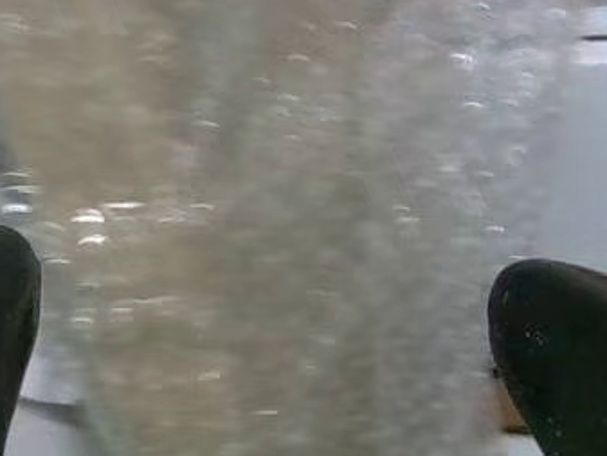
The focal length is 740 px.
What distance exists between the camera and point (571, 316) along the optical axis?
0.289ft

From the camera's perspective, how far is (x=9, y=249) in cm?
8.9

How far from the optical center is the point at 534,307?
9.7 cm

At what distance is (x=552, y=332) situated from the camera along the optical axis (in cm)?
9.3

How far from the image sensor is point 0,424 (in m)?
0.08

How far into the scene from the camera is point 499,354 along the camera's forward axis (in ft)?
0.35

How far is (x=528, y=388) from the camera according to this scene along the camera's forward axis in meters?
0.10

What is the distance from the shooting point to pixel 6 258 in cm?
8.6

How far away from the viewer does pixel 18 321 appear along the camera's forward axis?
0.09 metres
